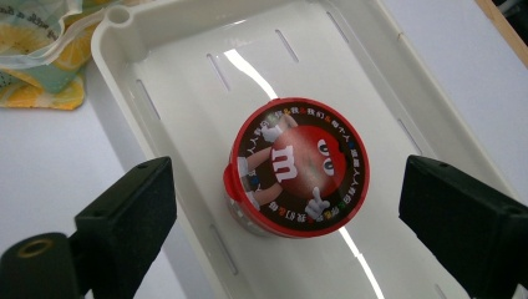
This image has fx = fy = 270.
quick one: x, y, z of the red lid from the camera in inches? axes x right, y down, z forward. [0.5, 0.4, 4.5]
